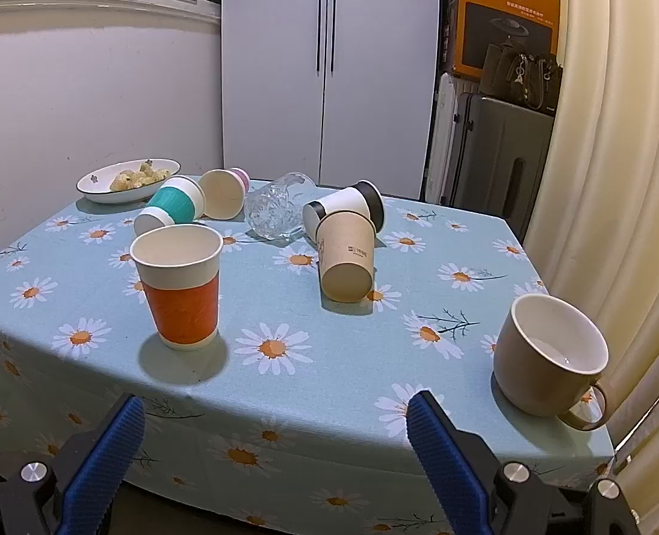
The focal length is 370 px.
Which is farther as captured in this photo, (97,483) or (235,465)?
(235,465)

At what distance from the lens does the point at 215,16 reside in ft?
4.67

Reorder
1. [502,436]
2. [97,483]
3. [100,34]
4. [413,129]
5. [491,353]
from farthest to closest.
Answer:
[413,129]
[100,34]
[491,353]
[502,436]
[97,483]

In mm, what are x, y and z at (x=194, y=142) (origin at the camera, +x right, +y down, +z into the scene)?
(-599, -583, 1547)

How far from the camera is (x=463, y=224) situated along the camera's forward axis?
1.979ft

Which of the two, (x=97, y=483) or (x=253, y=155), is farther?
(x=253, y=155)

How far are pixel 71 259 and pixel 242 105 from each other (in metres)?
1.49

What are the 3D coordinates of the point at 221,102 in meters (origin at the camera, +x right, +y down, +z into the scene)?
(-0.534, -0.875, 1.741)

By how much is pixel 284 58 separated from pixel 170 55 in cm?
55.3

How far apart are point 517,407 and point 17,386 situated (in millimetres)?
527

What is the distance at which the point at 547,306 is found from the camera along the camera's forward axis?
0.30m

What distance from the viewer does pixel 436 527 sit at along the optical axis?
0.962 ft

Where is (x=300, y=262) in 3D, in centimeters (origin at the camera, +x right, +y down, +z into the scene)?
(-3.5, -0.6, 44.5)

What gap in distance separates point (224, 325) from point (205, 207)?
0.25 meters

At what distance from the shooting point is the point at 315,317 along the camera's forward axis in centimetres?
35.7

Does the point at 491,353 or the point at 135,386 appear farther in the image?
the point at 491,353

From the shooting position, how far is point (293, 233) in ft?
1.65

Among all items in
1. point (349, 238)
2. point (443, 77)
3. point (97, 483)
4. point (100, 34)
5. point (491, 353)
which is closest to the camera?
point (97, 483)

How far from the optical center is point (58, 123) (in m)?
0.74

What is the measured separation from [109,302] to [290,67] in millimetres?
1565

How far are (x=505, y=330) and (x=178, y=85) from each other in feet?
4.92

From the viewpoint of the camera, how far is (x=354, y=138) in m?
1.70

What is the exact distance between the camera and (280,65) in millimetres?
1557
